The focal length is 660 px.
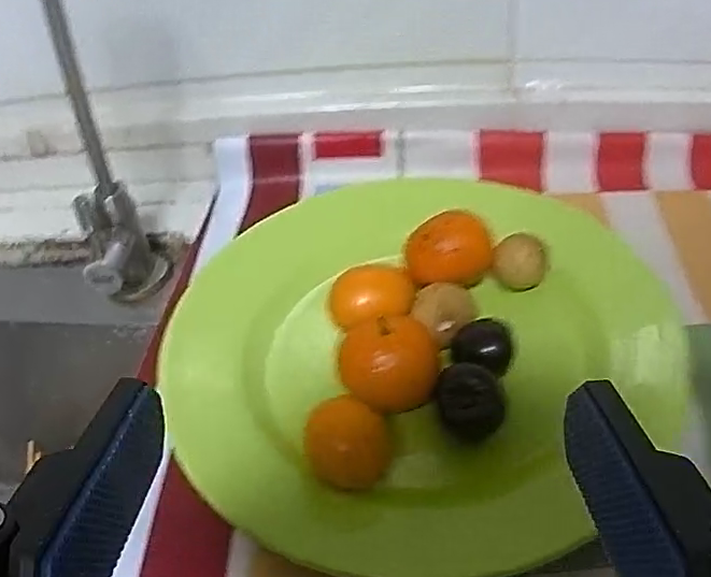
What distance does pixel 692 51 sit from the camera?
0.35 meters

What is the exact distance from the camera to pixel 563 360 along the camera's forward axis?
0.894ft

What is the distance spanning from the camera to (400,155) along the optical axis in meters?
0.38

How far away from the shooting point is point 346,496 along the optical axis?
8.99 inches

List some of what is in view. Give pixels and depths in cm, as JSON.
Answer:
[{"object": "green plate", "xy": [584, 303], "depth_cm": 28.9}]

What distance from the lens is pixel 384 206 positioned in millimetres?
342

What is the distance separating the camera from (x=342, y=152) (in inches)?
15.13

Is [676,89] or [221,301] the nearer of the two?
[221,301]

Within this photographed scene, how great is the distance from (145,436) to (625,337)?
0.721 ft

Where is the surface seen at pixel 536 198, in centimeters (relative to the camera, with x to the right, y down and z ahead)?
(9.3, -4.6, 33.1)

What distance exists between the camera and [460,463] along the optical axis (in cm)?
24.2

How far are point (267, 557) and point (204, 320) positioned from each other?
0.11 metres

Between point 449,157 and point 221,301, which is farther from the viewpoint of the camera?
point 449,157

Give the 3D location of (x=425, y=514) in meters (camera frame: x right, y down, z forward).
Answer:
(0.024, 0.079, 0.221)

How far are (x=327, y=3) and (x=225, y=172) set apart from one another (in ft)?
0.39

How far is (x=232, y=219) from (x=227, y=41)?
106mm

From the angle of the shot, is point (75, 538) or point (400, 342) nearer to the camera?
point (75, 538)

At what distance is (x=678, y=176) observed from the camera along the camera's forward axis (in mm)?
369
